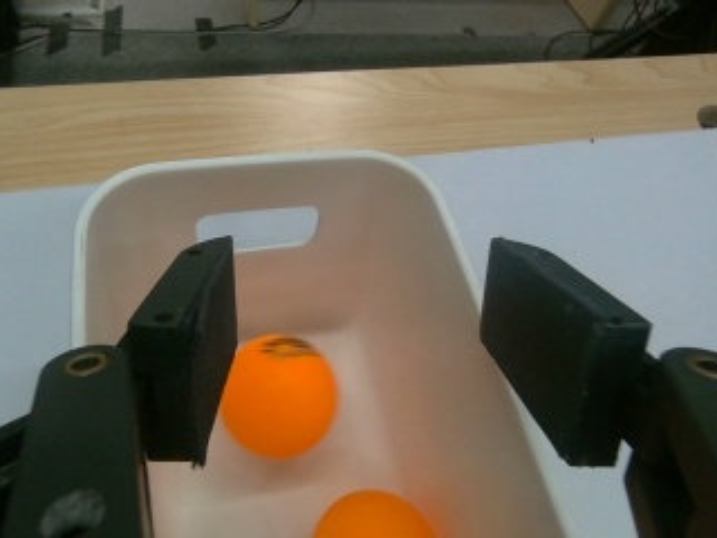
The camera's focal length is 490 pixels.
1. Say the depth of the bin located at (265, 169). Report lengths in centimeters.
14.0 centimeters, roughly.
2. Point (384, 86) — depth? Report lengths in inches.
About 13.7 inches from the camera.
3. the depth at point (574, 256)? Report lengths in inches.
It's about 10.7 inches away.
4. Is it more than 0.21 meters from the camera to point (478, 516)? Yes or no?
no
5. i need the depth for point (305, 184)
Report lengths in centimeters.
14.9 centimeters.
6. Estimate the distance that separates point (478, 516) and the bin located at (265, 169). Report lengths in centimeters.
I get 11.3 centimeters.
